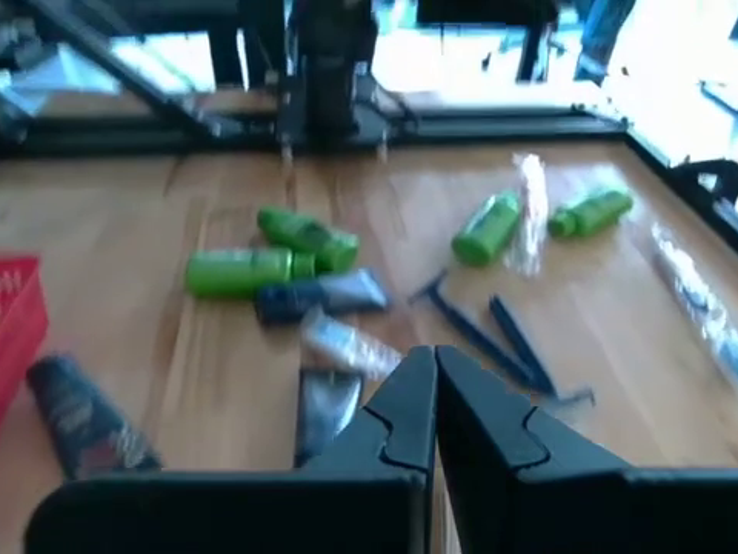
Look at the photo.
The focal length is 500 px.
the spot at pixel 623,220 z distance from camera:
487 mm
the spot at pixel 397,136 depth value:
579 mm
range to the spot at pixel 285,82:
651 mm
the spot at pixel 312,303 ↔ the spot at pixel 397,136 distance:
291 mm
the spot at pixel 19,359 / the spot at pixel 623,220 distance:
519 mm
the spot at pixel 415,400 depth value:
76 mm
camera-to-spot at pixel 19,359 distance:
327 mm
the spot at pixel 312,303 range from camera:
366 mm
